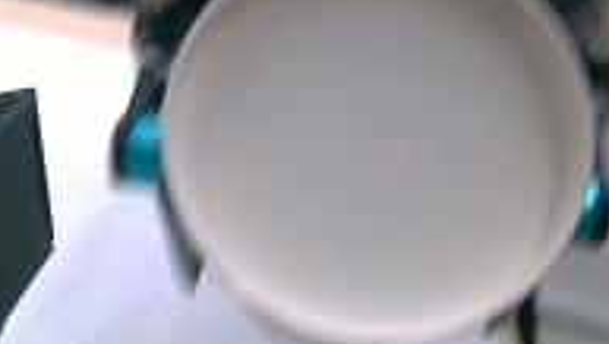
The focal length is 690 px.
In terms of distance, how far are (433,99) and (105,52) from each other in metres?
0.509

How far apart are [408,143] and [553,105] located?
22 millimetres

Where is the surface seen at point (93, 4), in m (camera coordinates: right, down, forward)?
(-0.621, -0.491, 1.950)

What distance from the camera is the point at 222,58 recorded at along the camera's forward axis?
0.102 meters

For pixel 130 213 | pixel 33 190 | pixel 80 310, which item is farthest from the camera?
pixel 130 213

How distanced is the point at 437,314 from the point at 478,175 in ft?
0.067

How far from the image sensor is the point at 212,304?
0.356 m

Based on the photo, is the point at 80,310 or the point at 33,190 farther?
the point at 80,310

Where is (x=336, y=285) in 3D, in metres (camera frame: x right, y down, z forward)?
(0.004, 0.016, 0.099)

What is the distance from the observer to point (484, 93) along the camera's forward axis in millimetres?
101

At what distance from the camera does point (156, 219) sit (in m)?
0.401

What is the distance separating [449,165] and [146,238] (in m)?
0.308

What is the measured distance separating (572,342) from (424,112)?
1.172 metres

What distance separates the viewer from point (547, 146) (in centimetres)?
10.1

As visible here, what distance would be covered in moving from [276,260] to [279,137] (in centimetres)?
1.8

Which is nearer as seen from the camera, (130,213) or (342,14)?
(342,14)

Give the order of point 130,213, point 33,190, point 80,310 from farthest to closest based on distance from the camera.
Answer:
point 130,213, point 80,310, point 33,190

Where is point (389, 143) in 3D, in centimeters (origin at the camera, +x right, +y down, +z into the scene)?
(1.2, -0.4, 10.1)

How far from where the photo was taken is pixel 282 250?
0.099 metres

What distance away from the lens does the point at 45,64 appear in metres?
0.523

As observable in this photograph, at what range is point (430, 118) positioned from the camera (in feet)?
0.329

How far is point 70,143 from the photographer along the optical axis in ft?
1.466
